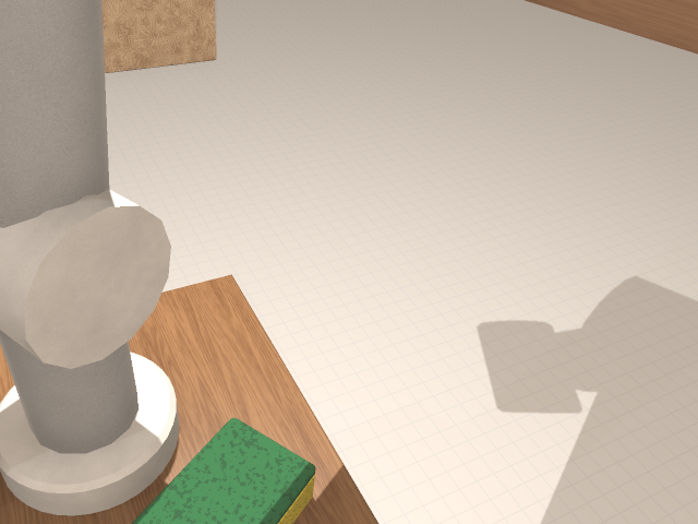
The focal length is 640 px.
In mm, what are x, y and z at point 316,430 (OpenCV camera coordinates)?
(-25, 132, 498)

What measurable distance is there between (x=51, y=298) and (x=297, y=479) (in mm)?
205

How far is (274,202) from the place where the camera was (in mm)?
1815

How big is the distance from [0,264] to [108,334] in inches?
2.91

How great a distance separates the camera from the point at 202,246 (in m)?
1.629

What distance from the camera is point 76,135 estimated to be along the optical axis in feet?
0.988

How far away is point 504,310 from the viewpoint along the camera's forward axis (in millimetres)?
1548

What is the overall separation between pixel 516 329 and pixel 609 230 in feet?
1.830

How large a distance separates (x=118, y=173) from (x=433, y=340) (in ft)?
3.481

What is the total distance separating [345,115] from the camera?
2.289 meters

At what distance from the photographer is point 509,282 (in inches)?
64.33

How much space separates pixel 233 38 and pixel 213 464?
2.638m

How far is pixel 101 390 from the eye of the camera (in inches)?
15.63

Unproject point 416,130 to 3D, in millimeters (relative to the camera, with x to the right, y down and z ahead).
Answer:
(233, -458, 2244)

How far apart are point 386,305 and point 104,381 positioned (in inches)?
45.38

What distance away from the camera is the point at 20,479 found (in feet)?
1.327

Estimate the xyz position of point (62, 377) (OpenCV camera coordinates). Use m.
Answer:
(-0.171, 0.069, 0.373)

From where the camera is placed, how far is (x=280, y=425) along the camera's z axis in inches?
19.62
